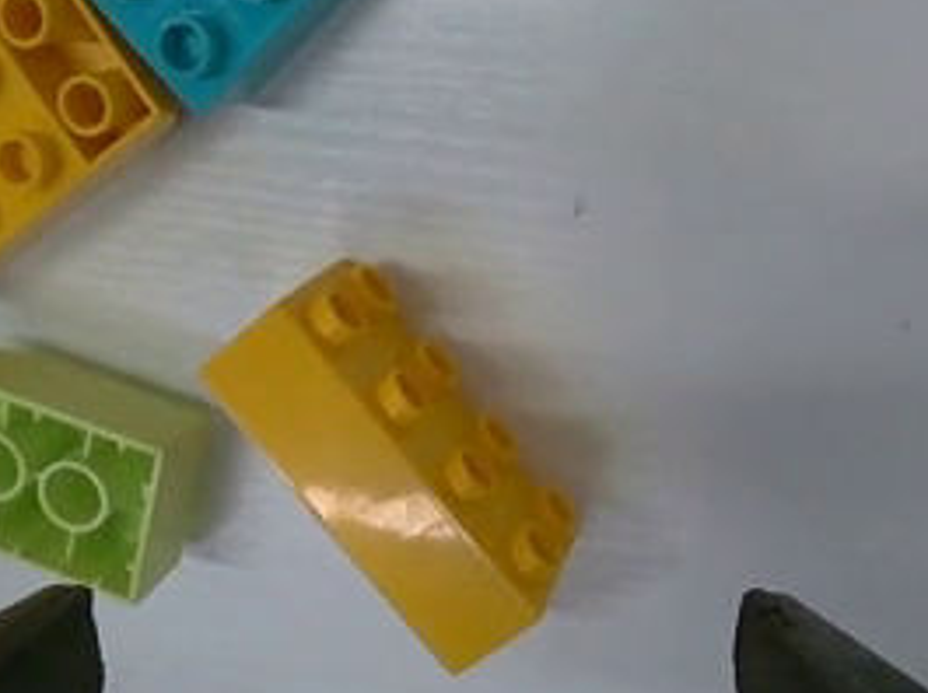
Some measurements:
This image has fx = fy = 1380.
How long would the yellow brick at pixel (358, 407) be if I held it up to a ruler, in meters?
0.06 meters
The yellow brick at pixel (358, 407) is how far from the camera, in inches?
8 inches
